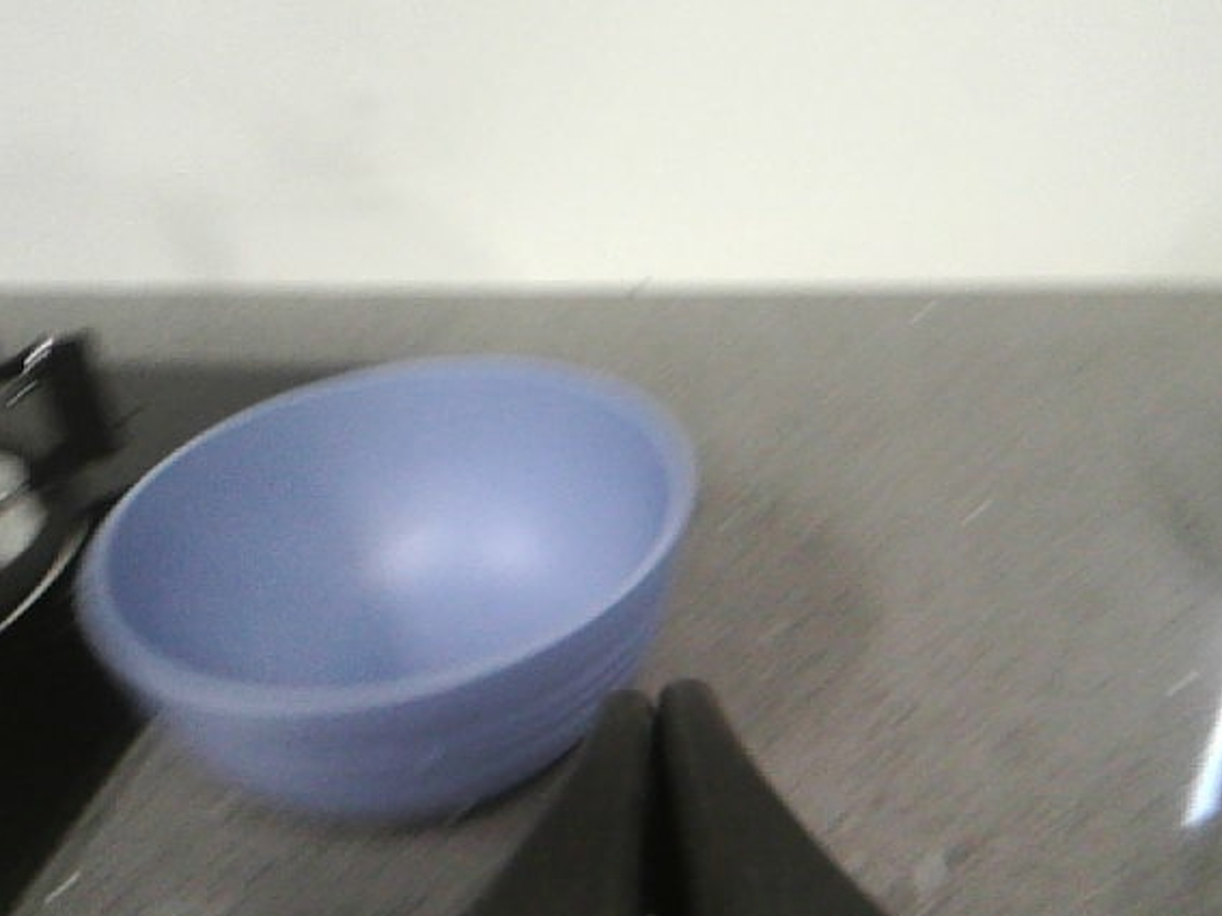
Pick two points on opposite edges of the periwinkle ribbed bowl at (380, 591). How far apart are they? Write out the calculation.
Real span ≈ 15.2 cm
Edges: (207, 762), (593, 376)
Span in pixels = sqrt((593 - 207)^2 + (762 - 376)^2) = 546 px
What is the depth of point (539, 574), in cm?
33.7
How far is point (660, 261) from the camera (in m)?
0.561
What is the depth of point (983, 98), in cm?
49.9
